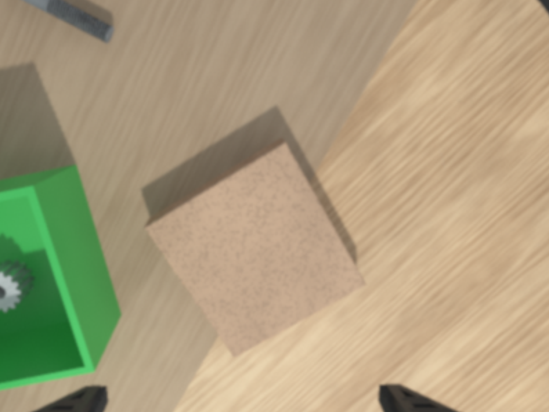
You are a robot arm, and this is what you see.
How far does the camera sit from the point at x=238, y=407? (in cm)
33.5 cm
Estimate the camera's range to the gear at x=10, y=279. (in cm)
27.3 cm
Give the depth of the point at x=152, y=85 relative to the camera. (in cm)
28.2 cm
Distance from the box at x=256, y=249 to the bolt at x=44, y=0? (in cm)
17.2 cm
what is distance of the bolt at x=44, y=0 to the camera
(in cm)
25.6 cm
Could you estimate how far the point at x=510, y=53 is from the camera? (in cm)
29.7 cm
